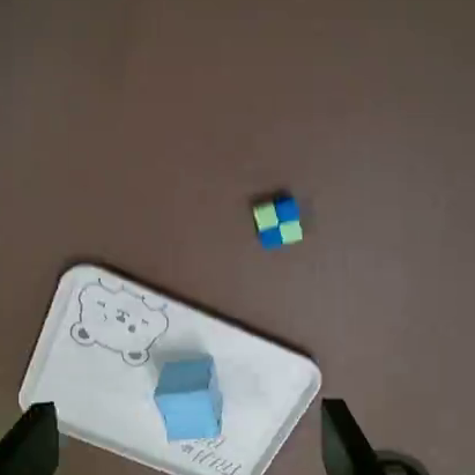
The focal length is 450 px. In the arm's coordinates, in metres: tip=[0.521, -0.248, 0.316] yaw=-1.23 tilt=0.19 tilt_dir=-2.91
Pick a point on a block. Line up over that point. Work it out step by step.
Block: at (188, 400)
Going straight down, the gripper lands at: (216, 206)
Error right in the picture ≈ -0.029 m
Error up in the picture ≈ -0.190 m
Picture right, in the arm's axes = (cos(yaw), sin(yaw)) = (cos(-1.23), sin(-1.23)) = (0.334, -0.942)
Picture up, in the arm's axes = (-sin(yaw), cos(yaw)) = (0.942, 0.334)
Move = error right × picture right + error up × picture up = -0.029 × (0.334, -0.942) + (-0.190) × (0.942, 0.334) = (-0.189, -0.036) m
Goal = tip + move = (0.521, -0.248) + (-0.189, -0.036) = (0.332, -0.284) m
Distance to move = √((-0.189)² + (-0.036)²) = 0.192 m
Lined up already (within 0.02 m)? 0.192 ≥ 0.02, so no
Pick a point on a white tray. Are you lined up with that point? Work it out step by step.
White tray: at (94, 364)
Going straight down, the gripper lands at: (216, 206)
Error right in the picture ≈ -0.141 m
Error up in the picture ≈ -0.183 m
Picture right, in the arm's axes = (cos(yaw), sin(yaw)) = (cos(-1.23), sin(-1.23)) = (0.334, -0.942)
Picture up, in the arm's axes = (-sin(yaw), cos(yaw)) = (0.942, 0.334)
Move = error right × picture right + error up × picture up = -0.141 × (0.334, -0.942) + (-0.183) × (0.942, 0.334) = (-0.219, 0.072) m
Goal = tip + move = (0.521, -0.248) + (-0.219, 0.072) = (0.302, -0.176) m
Distance to move = √((-0.219)² + 0.072²) = 0.231 m
Lined up (within 0.02 m)? 0.231 ≥ 0.02, so no
